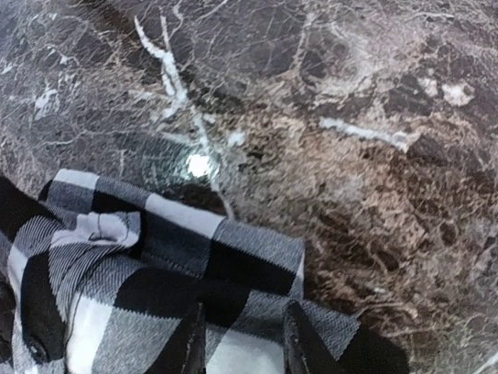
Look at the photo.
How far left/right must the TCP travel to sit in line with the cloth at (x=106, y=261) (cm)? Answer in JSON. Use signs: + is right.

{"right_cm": -4.8}

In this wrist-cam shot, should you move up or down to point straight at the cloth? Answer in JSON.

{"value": "up"}

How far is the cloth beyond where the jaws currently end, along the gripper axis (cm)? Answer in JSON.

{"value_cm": 1.0}

